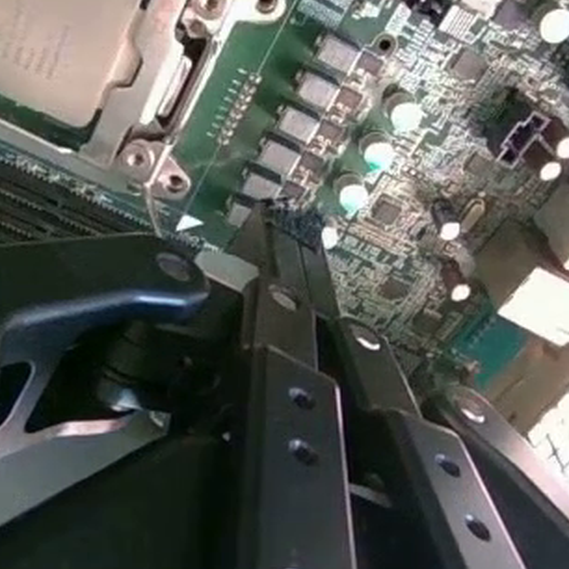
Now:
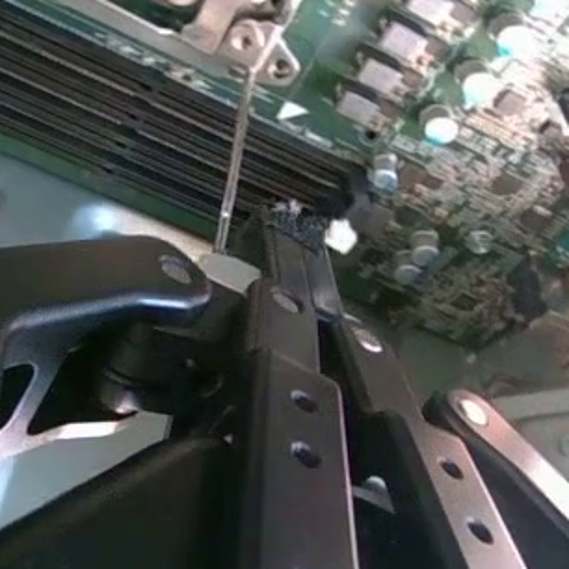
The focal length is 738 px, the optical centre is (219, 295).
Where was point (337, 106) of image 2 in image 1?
[228, 218]
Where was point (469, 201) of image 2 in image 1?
[362, 306]
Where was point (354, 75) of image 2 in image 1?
[241, 188]
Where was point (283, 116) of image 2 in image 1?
[181, 227]
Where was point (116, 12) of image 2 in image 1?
[20, 134]
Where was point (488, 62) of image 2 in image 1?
[361, 175]
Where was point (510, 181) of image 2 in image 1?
[397, 285]
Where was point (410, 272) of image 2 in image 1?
hidden
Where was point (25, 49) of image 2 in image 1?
out of view
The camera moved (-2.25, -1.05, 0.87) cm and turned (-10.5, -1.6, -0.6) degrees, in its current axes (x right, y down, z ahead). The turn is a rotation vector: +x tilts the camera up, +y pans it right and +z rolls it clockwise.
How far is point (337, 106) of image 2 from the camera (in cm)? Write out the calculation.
Match in image 1: (228, 218)
Lens distortion: small
With the camera's turn undone = (228, 218) rotated by (10.5, 1.6, 0.6) degrees = (251, 77)
Parallax in x = 251 - 337 = -86 px
Pixels from centre = 251 - 219 = 32 px
Depth = (focal length * move right - pixels from centre * move ahead) / parallax = (738 * (-2.25) - 32 * 0.87) / (-86) = (-1660.5 - 27.84) / (-86) = -1688.34 / (-86) = 19.6 cm
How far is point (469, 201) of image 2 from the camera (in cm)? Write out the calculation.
Match in image 1: (362, 306)
Lens distortion: small
With the camera's turn undone = (362, 306) rotated by (10.5, 1.6, 0.6) degrees = (386, 171)
Parallax in x = 386 - 469 = -83 px
Pixels from centre = 386 - 219 = 167 px
Depth = (focal length * move right - pixels from centre * move ahead) / parallax = (738 * (-2.25) - 167 * 0.87) / (-83) = (-1660.5 - 145.29) / (-83) = -1805.79 / (-83) = 21.8 cm
